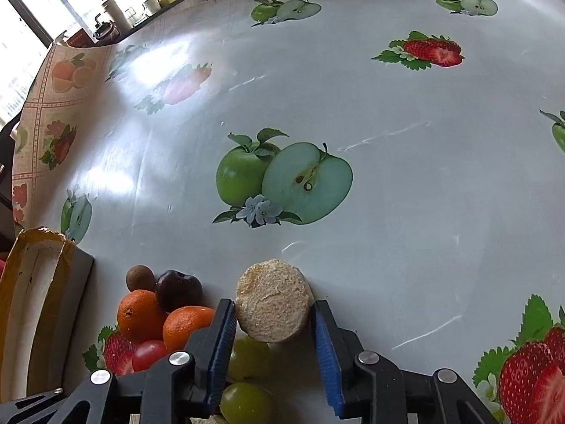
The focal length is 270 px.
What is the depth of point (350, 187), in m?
0.155
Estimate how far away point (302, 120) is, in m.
0.186
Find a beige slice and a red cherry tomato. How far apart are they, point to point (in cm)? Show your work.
Beige slice: pixel (273, 293), depth ≈ 11.7 cm
Red cherry tomato: pixel (150, 350), depth ≈ 13.1 cm
Gap across the image ≈ 7.9 cm
Depth gap = 13.1 − 11.7 = 1.4 cm
Total distance = √(gap across the image² + depth gap²) = √(7.9² + 1.4²) = 8.0 cm
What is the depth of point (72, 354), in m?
0.185
